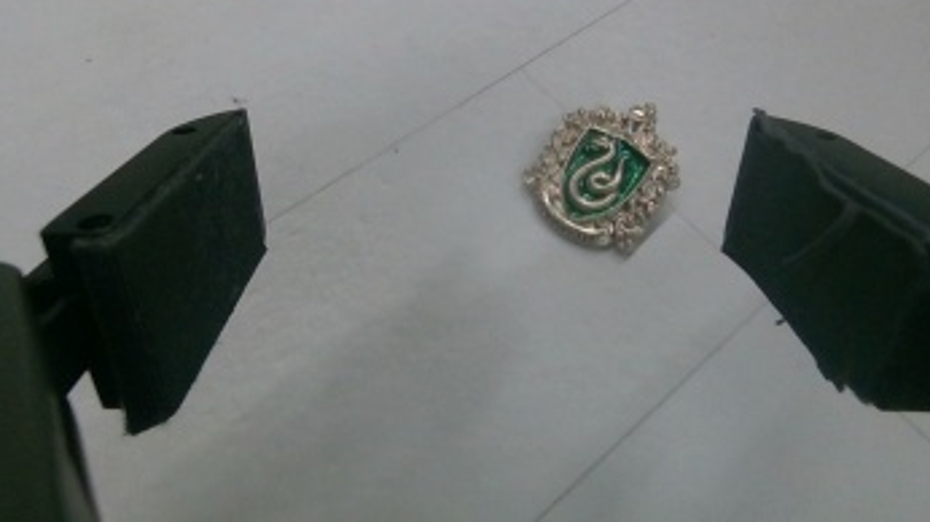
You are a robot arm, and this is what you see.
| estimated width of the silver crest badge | 3.2 centimeters |
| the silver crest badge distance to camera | 14.6 centimeters |
